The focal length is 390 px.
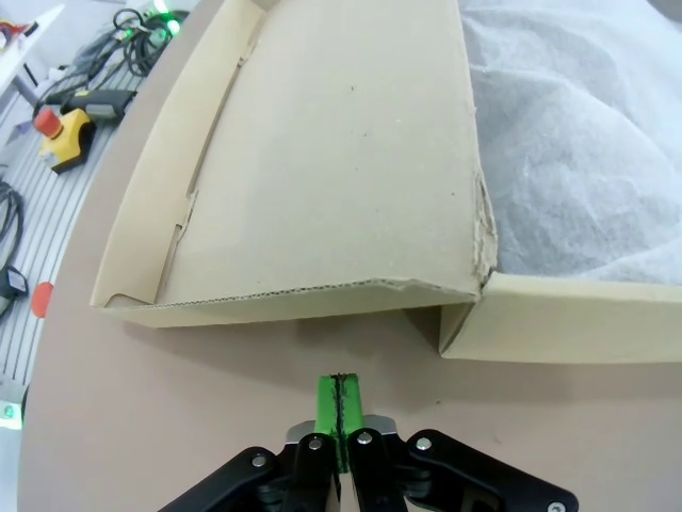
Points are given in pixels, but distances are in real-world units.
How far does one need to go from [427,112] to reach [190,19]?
0.415 meters

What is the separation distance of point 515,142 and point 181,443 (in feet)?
0.785

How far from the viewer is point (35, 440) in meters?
0.216

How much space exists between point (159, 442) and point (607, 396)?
0.878 ft

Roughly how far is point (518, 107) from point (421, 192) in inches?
3.24

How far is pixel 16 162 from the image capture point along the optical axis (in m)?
0.579

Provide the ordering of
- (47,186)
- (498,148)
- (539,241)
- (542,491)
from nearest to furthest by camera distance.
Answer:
(542,491) → (539,241) → (498,148) → (47,186)

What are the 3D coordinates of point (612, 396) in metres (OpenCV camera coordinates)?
(0.155, 0.074, 0.172)

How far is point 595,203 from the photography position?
11.4 centimetres

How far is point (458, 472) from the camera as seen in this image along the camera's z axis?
0.084m

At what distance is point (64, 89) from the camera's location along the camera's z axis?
59.4cm

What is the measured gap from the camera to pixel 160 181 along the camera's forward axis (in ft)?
0.805

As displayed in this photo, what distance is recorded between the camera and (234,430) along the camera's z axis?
202 mm

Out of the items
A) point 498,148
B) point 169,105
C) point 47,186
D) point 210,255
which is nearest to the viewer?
point 498,148

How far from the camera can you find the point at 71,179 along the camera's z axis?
1.663 ft

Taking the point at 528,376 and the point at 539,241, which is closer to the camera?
the point at 539,241

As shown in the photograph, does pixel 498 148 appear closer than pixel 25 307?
Yes

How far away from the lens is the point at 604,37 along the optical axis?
13.8 centimetres

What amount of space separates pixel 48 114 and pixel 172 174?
41.6 centimetres

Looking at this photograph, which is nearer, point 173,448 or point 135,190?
point 173,448

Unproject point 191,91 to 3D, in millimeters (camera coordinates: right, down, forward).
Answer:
(-117, -138, 269)

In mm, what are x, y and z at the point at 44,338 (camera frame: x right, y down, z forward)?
(-241, 59, 247)

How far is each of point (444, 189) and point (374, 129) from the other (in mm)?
47
